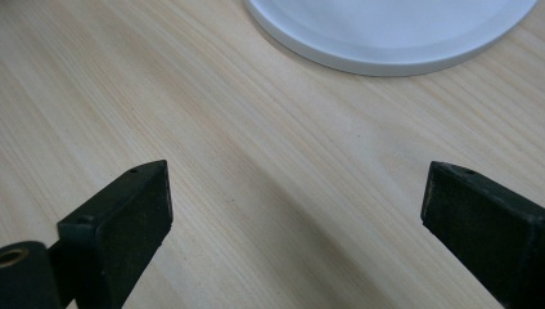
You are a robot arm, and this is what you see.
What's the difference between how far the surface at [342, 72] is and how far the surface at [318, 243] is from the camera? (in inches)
1.0
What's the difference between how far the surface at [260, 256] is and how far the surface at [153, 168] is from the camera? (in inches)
2.6
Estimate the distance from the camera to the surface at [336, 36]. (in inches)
6.7
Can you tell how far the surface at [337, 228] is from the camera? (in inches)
5.9
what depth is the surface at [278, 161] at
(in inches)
6.4
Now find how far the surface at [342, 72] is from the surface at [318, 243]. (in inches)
4.1
